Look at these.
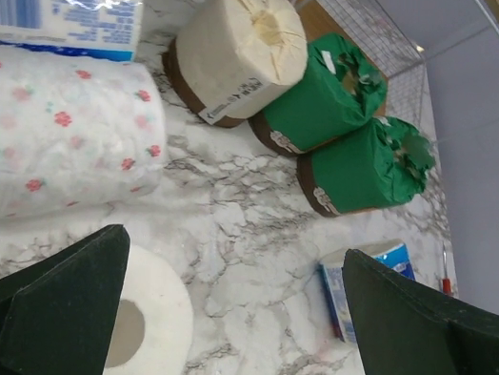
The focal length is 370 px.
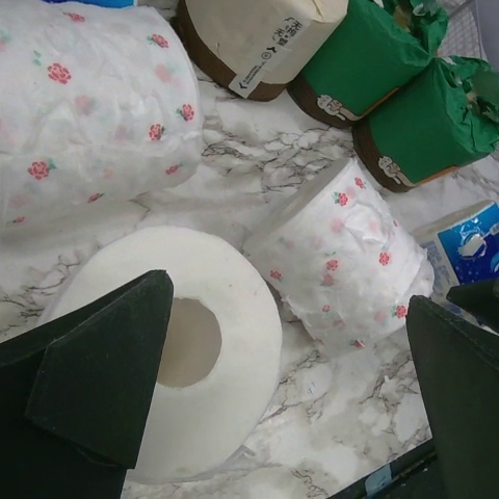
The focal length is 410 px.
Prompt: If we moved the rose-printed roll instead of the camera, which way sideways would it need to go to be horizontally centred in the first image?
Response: right

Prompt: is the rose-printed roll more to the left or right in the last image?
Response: right

